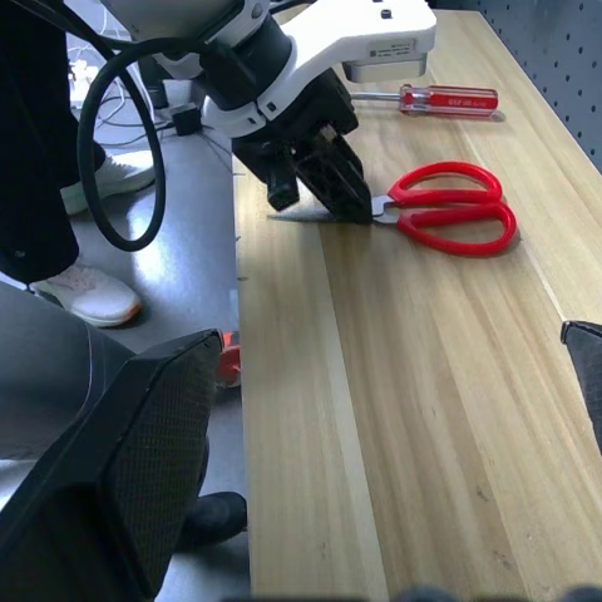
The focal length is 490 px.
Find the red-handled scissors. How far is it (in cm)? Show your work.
Location: (449, 206)
Edges: (395, 184), (515, 229)
Span in pixels = √((515 − 395)² + (229 − 184)²) = 128 px
Actual span ≈ 8.9 cm
Distance = focal length × actual span ÷ span in pixels = 490 × 8.9 ÷ 128 = 34.1 cm
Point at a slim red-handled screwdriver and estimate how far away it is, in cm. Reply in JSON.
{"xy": [449, 100], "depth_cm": 41.9}
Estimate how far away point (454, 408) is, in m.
0.257
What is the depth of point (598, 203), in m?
0.374
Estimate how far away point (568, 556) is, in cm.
21.6
